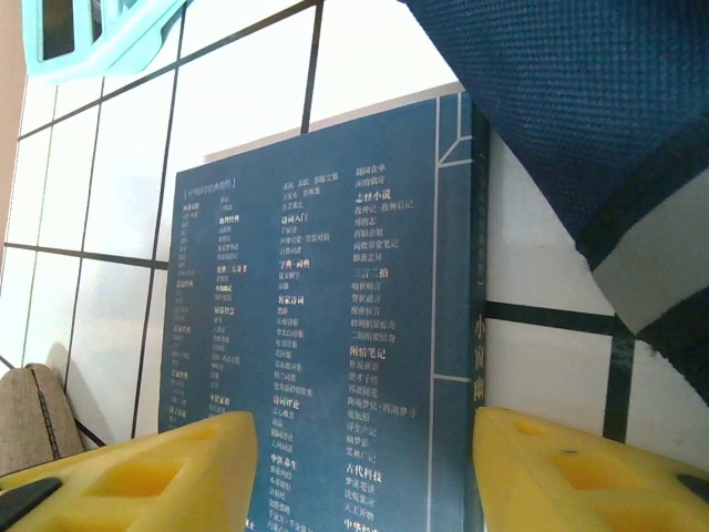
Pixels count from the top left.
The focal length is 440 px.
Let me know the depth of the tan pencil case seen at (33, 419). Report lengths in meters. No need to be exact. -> 0.24 m
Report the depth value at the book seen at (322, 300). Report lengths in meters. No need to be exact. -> 0.12 m
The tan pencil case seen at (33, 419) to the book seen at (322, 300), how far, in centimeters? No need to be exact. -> 22 cm
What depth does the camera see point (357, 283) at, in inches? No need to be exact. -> 4 in
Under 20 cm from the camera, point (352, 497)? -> Yes
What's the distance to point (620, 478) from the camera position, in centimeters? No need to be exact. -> 7 cm
